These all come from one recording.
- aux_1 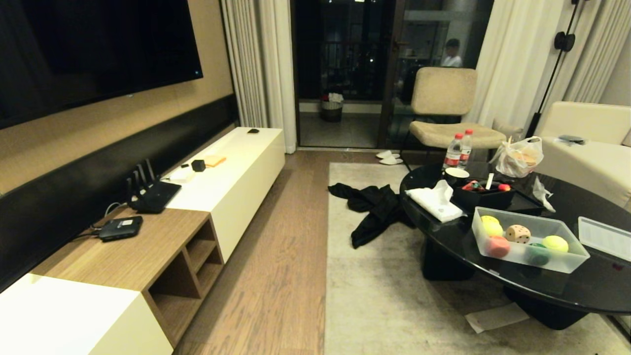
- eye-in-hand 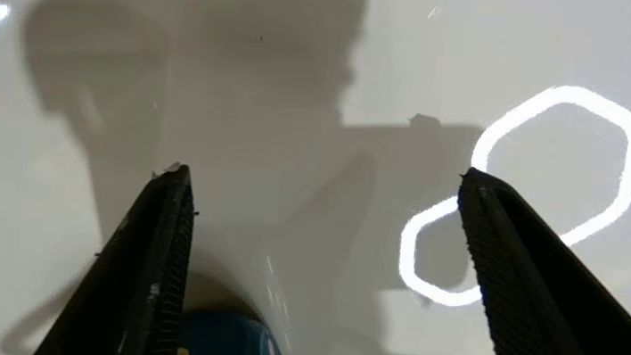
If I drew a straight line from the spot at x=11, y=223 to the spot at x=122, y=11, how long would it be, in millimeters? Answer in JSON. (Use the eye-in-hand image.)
{"value_mm": 74}
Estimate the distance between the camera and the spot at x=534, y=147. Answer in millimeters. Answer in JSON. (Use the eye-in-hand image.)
{"value_mm": 176}
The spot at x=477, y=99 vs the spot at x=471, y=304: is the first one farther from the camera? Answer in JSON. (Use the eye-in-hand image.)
{"value": false}
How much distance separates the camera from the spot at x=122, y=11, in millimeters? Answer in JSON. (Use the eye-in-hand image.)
{"value_mm": 151}
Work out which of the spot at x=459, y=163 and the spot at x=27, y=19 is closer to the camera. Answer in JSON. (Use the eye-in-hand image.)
{"value": "spot at x=27, y=19"}
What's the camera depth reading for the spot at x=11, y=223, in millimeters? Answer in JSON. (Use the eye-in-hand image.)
{"value_mm": 173}
